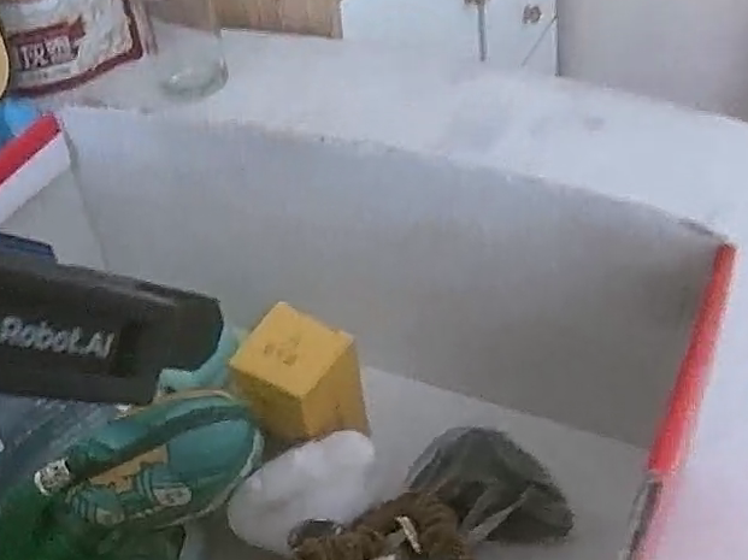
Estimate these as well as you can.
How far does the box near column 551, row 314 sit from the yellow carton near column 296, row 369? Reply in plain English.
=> The straight-line distance between the yellow carton near column 296, row 369 and the box near column 551, row 314 is 9.3 cm.
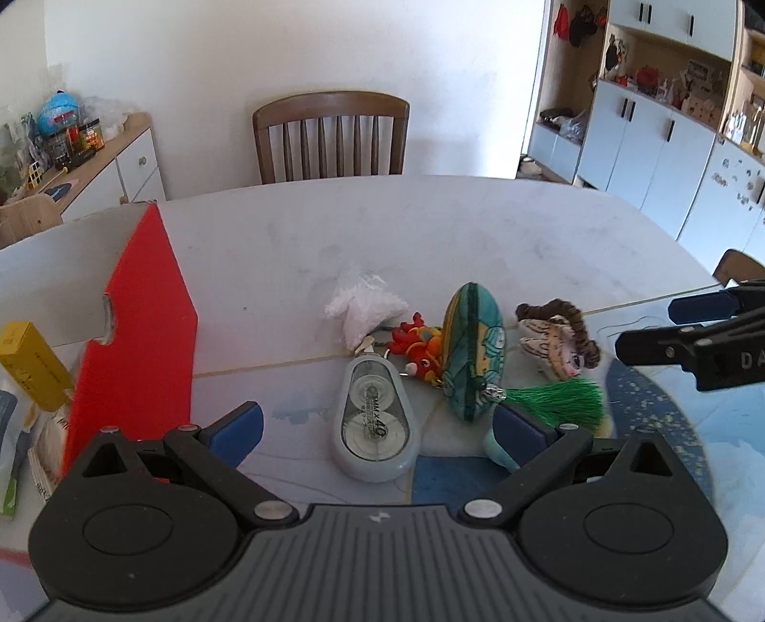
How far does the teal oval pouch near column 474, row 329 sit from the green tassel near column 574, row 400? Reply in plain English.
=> The straight-line distance between the green tassel near column 574, row 400 and the teal oval pouch near column 474, row 329 is 8.4 cm.
